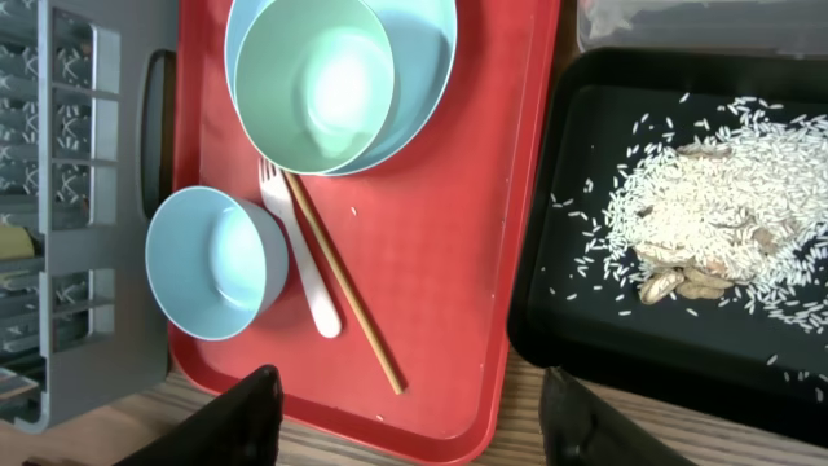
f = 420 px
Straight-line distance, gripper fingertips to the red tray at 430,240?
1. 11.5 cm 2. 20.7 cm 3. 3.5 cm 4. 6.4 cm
2
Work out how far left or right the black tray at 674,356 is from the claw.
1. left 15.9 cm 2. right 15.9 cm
2
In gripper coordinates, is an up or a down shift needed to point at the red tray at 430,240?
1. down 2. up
1
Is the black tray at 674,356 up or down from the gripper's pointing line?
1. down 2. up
1
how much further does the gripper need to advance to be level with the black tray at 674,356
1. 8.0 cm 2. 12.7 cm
2
